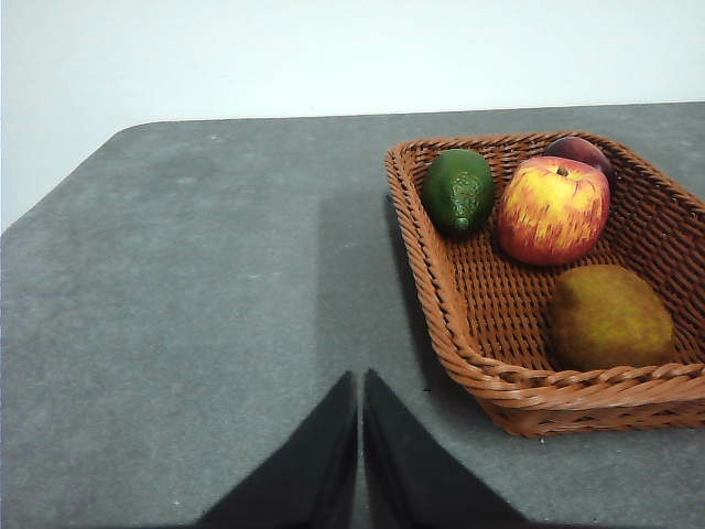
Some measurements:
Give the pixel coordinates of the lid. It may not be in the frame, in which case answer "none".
none
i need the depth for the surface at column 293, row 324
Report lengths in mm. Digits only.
320
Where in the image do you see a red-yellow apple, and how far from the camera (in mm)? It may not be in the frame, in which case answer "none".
column 553, row 209, 314 mm
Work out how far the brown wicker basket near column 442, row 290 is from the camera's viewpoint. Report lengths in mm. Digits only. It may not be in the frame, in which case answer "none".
246
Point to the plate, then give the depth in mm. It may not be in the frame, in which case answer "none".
none
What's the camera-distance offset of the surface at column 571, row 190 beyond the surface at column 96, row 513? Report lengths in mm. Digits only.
96
